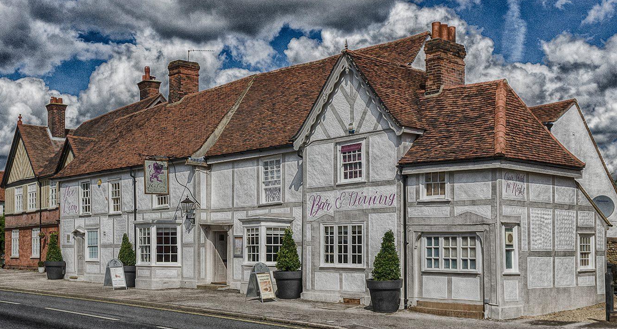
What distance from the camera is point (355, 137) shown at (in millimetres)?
22679

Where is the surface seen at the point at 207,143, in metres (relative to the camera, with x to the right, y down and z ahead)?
(-4.15, -0.87, 29.39)

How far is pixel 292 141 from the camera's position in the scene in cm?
2453

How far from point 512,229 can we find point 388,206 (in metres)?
3.73

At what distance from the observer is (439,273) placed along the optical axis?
799 inches

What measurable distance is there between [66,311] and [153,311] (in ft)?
8.18

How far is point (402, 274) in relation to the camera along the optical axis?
68.8 ft

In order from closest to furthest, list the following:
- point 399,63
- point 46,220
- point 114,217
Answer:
point 399,63
point 114,217
point 46,220

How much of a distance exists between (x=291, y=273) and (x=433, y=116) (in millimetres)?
7021

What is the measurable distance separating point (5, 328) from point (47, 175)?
89.3ft

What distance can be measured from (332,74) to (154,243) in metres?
11.5

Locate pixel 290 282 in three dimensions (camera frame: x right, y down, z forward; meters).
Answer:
(-0.61, 3.97, 23.89)

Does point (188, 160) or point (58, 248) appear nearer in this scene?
point (188, 160)

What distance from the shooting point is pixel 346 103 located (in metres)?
23.1

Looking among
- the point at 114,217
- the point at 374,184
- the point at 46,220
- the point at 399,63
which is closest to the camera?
the point at 374,184

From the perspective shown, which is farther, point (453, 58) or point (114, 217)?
point (114, 217)

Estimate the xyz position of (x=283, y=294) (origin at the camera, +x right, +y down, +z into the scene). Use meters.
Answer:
(-0.83, 4.39, 23.97)

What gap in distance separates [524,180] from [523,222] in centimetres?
121

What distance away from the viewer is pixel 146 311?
2094 cm

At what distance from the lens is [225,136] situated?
29290 millimetres

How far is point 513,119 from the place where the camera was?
21.2 m

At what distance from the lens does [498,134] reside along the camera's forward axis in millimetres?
19791

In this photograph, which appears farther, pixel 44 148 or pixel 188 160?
pixel 44 148
